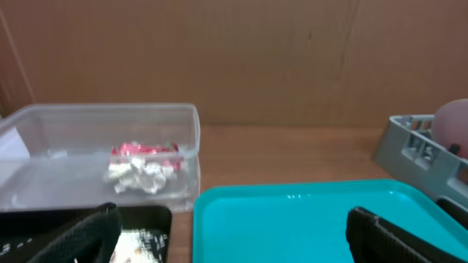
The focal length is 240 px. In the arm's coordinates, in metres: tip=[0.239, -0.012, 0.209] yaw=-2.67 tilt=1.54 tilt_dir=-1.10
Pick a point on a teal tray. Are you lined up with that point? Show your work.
Teal tray: at (265, 223)
Going straight down, the gripper lands: below the image
Offset right in the image ~ 0.066 m
Offset up in the image ~ 0.187 m
Image right, in the arm's axes = (cos(yaw), sin(yaw)) = (cos(-2.67), sin(-2.67)) = (-0.891, -0.454)
Image up, in the arm's axes = (-sin(yaw), cos(yaw)) = (0.454, -0.891)
Move = offset right * image right + offset up * image up = 0.066 * (-0.891, -0.454) + 0.187 * (0.454, -0.891) = (0.026, -0.197) m
New position = tip + move = (0.239, -0.012) + (0.026, -0.197) = (0.265, -0.209) m
Distance to move = sqrt(0.026**2 + (-0.197)**2) = 0.199 m
Lined up (within 0.02 m)? 0.199 >= 0.02, so no
